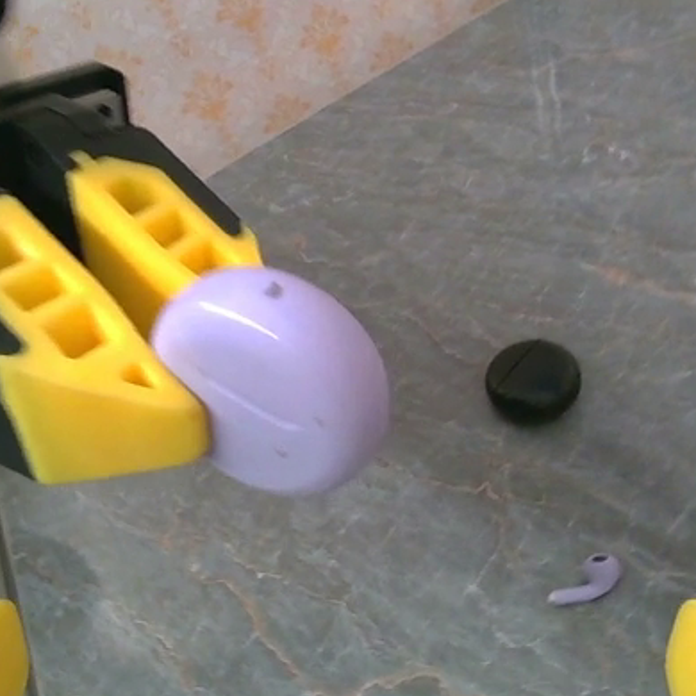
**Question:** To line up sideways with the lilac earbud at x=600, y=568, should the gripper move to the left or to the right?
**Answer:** Right

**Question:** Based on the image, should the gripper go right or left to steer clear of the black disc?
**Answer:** Left

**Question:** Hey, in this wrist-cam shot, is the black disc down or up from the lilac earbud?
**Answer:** Up

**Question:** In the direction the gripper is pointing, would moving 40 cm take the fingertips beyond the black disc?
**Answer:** Yes

